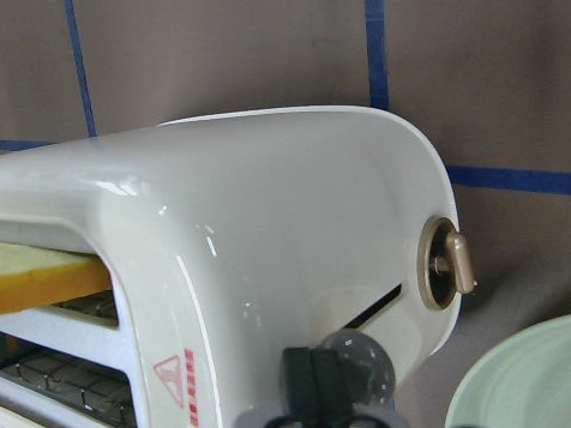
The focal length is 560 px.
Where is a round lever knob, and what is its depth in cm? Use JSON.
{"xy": [359, 366], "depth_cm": 15.2}
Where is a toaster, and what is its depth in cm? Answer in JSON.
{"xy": [266, 205], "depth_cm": 17.2}
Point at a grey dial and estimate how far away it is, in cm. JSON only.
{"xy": [443, 265], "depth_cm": 23.1}
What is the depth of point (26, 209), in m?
0.198
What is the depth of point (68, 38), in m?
0.421
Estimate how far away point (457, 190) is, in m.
0.271
